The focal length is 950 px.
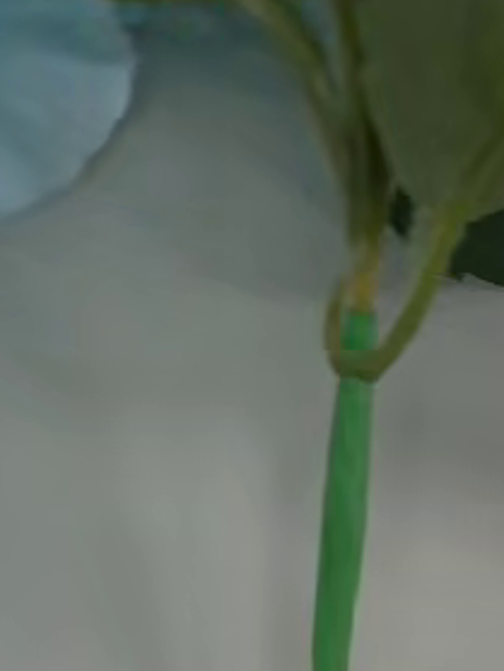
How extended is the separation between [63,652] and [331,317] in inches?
2.25

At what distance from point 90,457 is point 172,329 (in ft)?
0.067

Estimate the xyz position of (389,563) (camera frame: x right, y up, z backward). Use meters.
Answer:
(0.018, -0.030, -0.121)

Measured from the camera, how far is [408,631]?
0.118 meters

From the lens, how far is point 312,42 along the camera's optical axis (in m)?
0.143

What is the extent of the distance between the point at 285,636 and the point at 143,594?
0.060 feet

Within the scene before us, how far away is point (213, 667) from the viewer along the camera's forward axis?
0.362 feet

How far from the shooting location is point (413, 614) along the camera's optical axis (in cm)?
11.9

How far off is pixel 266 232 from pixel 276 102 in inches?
0.77

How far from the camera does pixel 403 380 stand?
13.2 cm

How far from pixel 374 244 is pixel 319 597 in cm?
5.0

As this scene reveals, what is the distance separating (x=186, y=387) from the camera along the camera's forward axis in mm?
124

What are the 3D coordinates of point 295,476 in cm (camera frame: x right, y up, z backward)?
(0.6, -1.9, -12.3)

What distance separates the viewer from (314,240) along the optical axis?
137mm

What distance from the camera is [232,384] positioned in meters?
0.126

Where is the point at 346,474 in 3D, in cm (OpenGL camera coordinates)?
(1.2, -1.9, -12.5)

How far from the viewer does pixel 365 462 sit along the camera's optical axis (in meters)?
0.126

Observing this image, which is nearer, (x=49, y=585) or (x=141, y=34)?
(x=49, y=585)

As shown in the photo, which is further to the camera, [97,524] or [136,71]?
[136,71]

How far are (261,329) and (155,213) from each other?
2.1 cm
